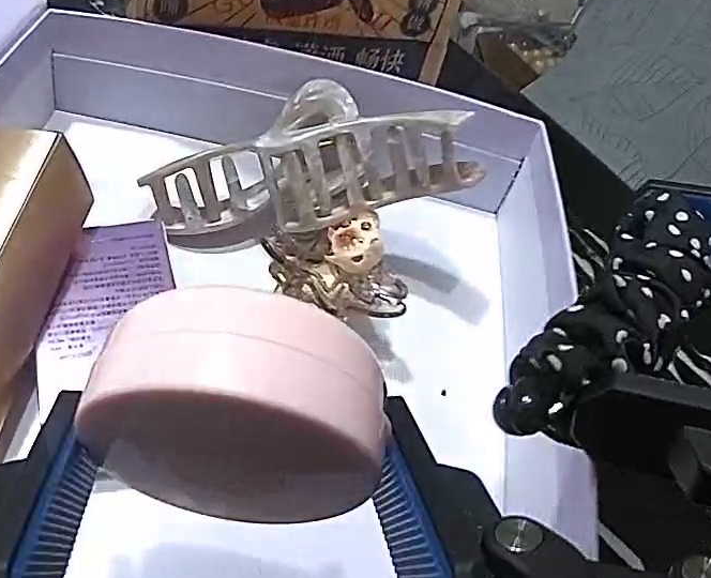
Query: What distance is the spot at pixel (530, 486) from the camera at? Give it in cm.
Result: Looking through the camera, the spot at pixel (530, 486) is about 20.2 cm away.
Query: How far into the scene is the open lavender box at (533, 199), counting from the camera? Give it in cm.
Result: Seen from the camera, the open lavender box at (533, 199) lies at a depth of 26.1 cm.
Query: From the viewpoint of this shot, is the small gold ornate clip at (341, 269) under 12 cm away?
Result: no
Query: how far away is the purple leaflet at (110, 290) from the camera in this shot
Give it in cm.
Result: The image puts the purple leaflet at (110, 290) at a depth of 20.8 cm.
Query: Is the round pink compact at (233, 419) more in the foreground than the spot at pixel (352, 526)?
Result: yes
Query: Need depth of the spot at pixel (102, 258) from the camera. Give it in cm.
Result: The depth of the spot at pixel (102, 258) is 21.5 cm.
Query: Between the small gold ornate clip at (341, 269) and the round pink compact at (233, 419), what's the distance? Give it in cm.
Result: As the crow flies, the small gold ornate clip at (341, 269) to the round pink compact at (233, 419) is 13.2 cm.
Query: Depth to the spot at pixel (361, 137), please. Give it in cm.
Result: The spot at pixel (361, 137) has a depth from the camera of 22.3 cm.
